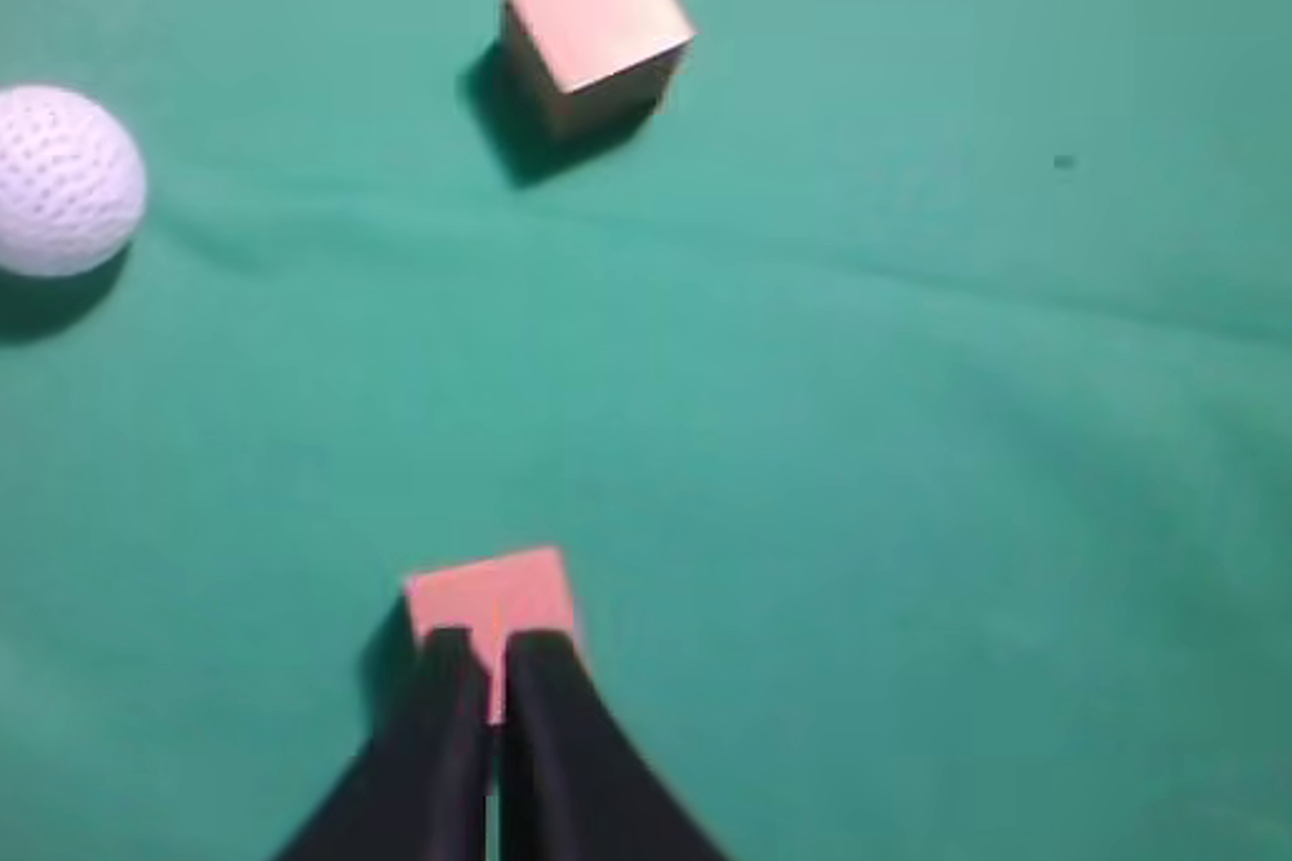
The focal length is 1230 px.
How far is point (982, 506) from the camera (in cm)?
28.4
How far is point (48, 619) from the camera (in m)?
0.268
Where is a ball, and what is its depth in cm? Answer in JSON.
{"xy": [43, 178], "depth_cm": 25.2}
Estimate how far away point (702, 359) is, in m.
0.288
